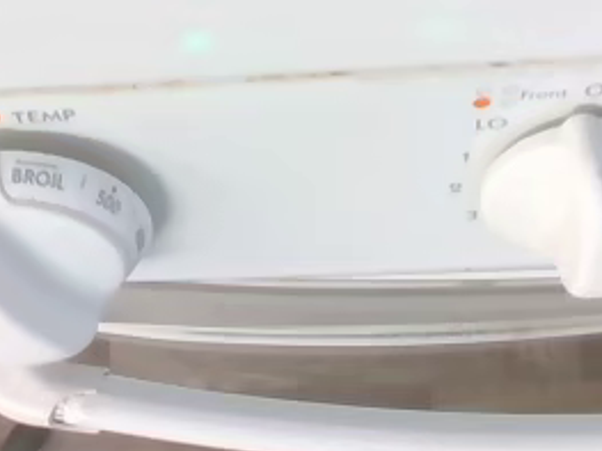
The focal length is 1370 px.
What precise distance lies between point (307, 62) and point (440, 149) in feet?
0.149

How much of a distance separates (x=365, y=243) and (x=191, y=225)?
0.146ft

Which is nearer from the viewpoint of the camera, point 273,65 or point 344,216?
point 273,65

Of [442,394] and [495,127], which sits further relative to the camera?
[442,394]

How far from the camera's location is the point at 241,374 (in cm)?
119.0

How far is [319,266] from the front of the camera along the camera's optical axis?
35.4 cm

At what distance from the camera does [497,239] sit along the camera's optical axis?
0.345m

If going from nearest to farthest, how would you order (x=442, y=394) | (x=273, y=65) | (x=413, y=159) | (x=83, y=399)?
(x=273, y=65) < (x=413, y=159) < (x=83, y=399) < (x=442, y=394)

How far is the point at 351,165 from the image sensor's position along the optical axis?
1.021 ft

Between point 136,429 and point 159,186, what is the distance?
10.8 cm

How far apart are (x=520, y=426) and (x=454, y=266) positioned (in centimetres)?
6.8

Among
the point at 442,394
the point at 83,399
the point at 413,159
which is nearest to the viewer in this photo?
the point at 413,159

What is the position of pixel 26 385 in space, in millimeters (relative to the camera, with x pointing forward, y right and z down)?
(394, -78, 46)

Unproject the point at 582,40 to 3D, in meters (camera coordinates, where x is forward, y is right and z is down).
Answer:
(0.276, 0.056, -0.037)

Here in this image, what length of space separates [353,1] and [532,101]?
0.051m

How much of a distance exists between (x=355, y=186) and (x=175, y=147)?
45mm

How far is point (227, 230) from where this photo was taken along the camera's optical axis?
0.333 metres

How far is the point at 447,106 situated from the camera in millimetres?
292

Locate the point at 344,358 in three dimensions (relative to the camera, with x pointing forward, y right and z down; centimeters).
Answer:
(119.4, 3.7, 11.3)

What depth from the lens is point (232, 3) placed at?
0.264 m

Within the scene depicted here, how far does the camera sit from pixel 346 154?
0.307 meters

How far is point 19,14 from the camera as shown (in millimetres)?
263

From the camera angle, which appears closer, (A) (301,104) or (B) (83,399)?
(A) (301,104)
